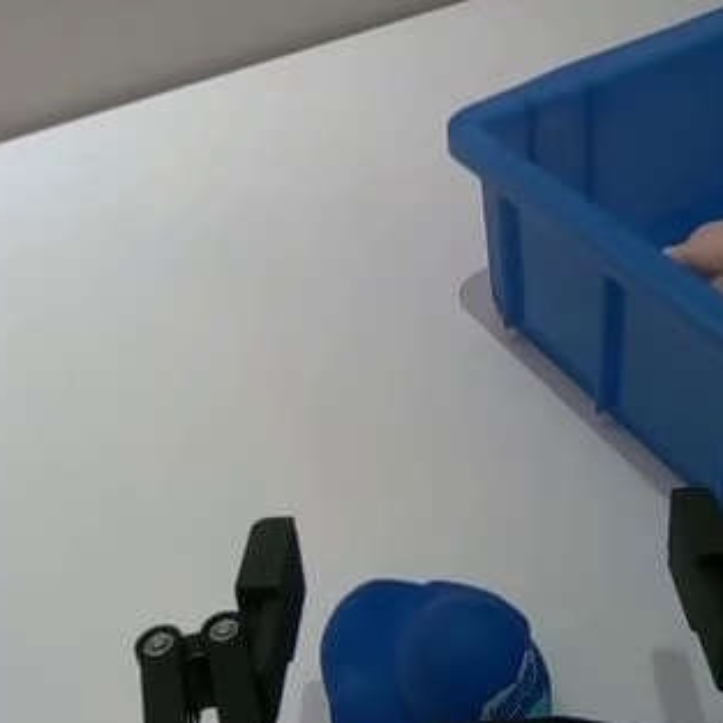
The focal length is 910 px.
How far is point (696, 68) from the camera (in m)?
0.301
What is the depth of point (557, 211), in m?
0.222
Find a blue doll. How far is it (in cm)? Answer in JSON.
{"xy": [430, 664], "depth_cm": 16.8}
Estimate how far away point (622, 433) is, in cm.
26.0
